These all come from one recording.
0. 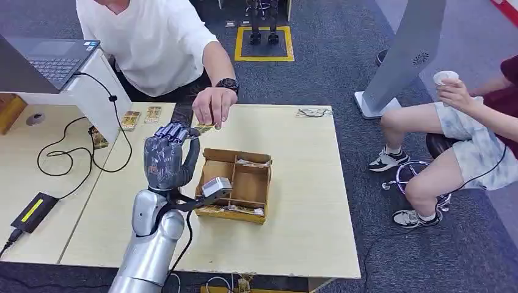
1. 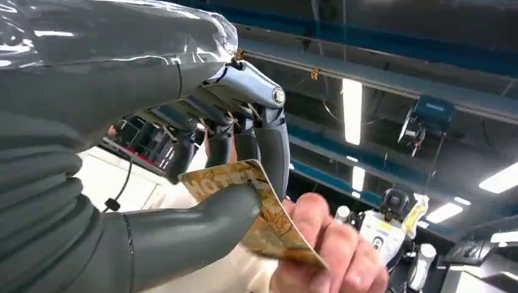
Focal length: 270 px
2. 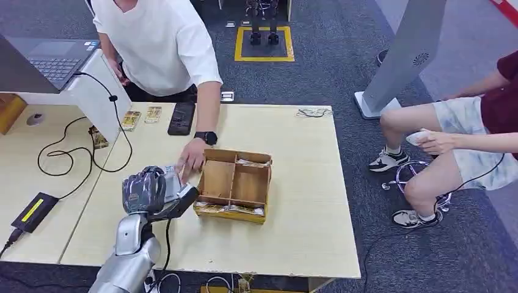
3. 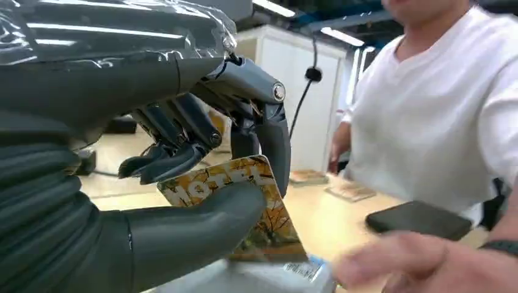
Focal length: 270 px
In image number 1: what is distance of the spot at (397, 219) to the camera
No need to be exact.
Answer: Around 6 feet.
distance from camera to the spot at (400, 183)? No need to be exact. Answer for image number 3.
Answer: 2 feet, roughly.
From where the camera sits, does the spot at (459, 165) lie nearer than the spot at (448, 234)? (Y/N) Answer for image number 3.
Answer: N
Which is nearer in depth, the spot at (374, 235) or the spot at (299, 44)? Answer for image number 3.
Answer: The spot at (374, 235) is the nearer one.
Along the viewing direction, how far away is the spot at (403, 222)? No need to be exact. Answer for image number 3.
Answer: The camera is 1 foot from the spot at (403, 222).
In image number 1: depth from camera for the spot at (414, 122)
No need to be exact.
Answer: Close to 7 feet.
